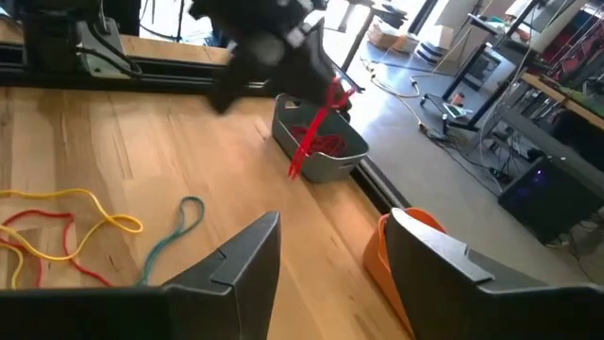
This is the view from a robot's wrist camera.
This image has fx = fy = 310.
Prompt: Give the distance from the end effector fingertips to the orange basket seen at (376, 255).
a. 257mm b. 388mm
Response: a. 257mm

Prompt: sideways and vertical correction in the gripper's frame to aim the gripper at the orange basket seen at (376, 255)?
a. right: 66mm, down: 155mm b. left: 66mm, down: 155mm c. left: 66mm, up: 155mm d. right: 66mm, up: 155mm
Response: a. right: 66mm, down: 155mm

